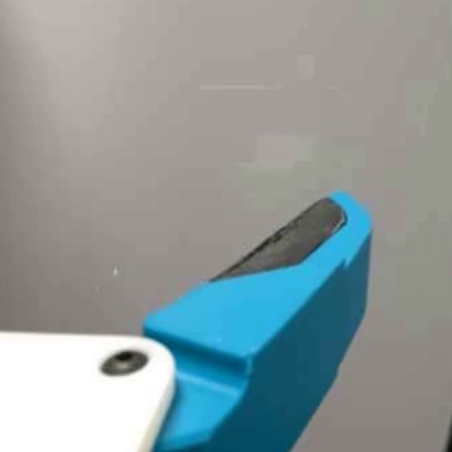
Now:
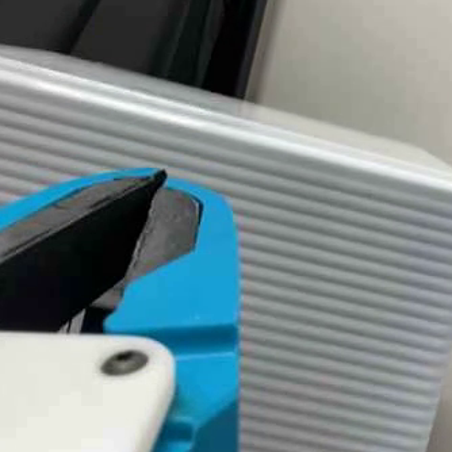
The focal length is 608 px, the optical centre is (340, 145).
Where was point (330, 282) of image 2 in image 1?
out of view
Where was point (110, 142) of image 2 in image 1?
out of view
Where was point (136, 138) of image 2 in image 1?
out of view
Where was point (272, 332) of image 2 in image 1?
out of view
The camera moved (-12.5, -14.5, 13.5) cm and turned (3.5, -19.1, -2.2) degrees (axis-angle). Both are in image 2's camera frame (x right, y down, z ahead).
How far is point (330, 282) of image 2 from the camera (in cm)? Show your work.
Match in image 1: out of view, so can't triangulate
Depth ≈ 30.7 cm
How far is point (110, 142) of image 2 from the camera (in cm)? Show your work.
Match in image 1: out of view, so can't triangulate
Depth ≈ 29.1 cm
